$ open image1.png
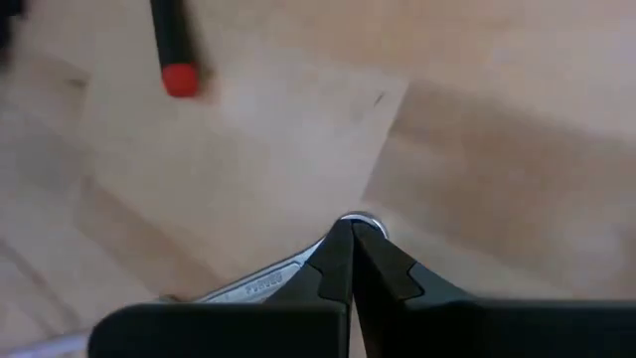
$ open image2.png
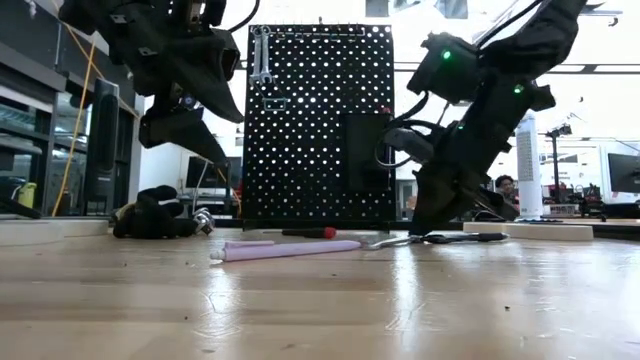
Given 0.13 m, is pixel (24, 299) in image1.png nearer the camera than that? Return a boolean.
false

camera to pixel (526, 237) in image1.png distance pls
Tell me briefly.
Pixel (526, 237) in image1.png appears at a camera distance of 0.085 m.

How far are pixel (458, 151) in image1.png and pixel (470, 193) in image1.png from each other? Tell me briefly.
From pixel (458, 151) in image1.png to pixel (470, 193) in image1.png it is 0.012 m.

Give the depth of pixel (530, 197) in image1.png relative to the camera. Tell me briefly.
Measured from the camera, pixel (530, 197) in image1.png is 0.085 m away.

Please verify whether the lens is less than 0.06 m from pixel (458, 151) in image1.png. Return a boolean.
false

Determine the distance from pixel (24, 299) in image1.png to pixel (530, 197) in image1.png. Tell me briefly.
Going straight from pixel (24, 299) in image1.png to pixel (530, 197) in image1.png covers 0.246 m.

